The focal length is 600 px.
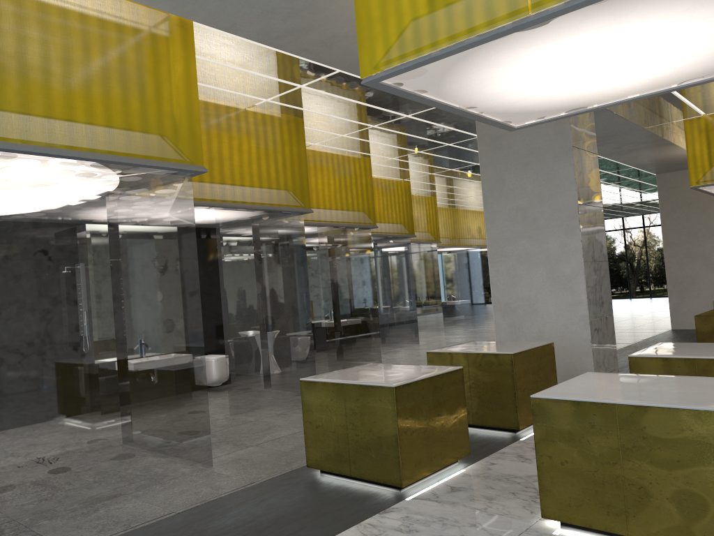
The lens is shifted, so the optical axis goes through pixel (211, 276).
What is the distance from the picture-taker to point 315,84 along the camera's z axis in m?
10.7

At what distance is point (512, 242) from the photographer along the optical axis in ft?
36.3

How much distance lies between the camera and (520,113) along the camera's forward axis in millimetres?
7175

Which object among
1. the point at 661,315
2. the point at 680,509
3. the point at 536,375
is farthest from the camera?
the point at 661,315

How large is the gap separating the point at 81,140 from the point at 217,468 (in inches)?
173

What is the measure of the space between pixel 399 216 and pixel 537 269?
409 inches

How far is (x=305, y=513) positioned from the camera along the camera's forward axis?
233 inches

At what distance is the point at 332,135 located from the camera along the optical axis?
1435cm

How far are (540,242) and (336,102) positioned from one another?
461 cm

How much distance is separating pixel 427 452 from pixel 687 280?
63.5ft

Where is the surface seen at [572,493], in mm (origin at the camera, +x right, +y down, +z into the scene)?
(2994, 1800, 4964)

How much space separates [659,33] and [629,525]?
13.3 ft

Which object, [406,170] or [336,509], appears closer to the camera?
[336,509]

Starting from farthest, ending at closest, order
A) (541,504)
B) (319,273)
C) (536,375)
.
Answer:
(319,273), (536,375), (541,504)

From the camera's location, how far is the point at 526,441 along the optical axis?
26.0 feet

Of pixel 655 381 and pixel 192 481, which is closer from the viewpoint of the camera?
pixel 655 381

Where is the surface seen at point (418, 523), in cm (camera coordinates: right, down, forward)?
(188, 226, 547)

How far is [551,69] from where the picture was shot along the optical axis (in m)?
5.71

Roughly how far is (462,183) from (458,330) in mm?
6871

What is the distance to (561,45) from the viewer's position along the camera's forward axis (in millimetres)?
5127

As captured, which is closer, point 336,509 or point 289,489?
point 336,509

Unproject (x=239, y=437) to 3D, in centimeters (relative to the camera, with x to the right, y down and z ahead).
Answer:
(41, 249, 927)

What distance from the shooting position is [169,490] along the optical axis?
22.7 ft
